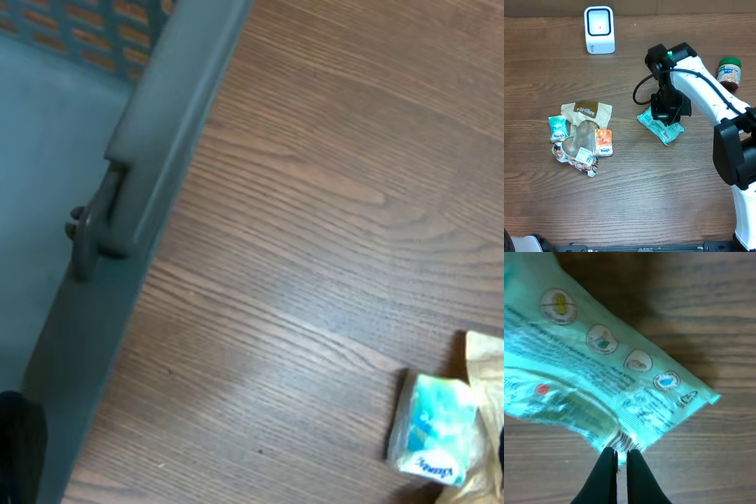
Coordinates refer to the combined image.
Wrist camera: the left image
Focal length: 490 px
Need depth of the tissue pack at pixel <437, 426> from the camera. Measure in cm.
34.7 cm
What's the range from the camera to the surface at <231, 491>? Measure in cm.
36.1 cm
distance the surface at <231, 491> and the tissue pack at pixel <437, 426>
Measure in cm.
15.9 cm
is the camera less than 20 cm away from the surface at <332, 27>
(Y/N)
N
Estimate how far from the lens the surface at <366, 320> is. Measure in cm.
38.6 cm
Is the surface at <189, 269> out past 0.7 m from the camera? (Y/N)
N
